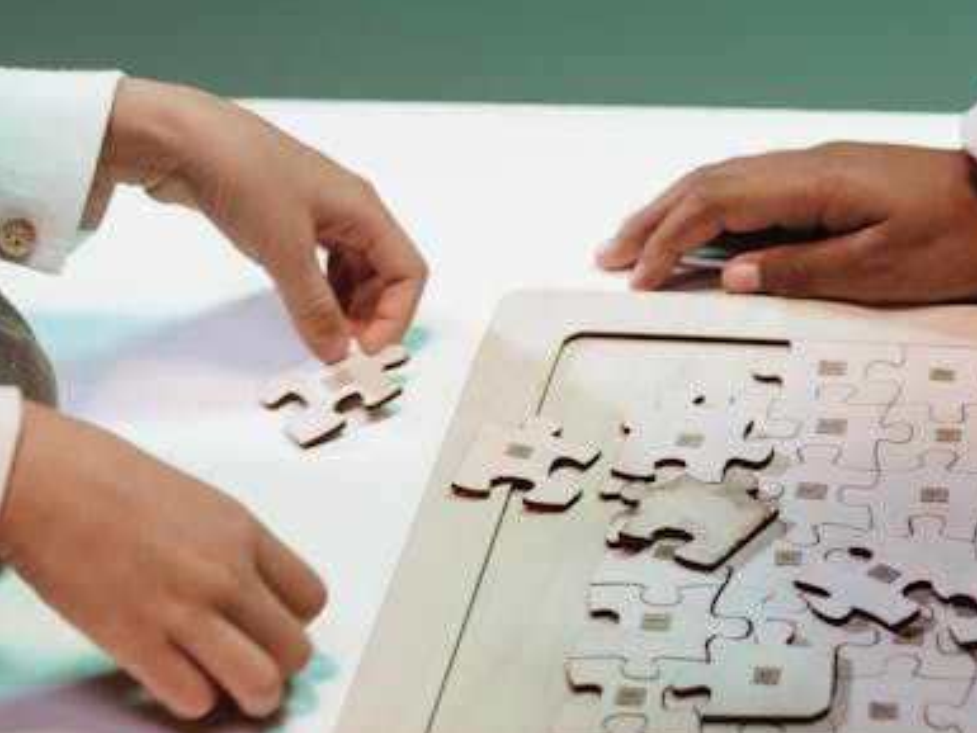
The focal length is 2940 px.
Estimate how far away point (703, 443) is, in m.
1.32
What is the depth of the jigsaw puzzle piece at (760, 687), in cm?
115.8
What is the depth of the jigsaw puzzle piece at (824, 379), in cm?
137.0
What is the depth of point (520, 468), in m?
1.32
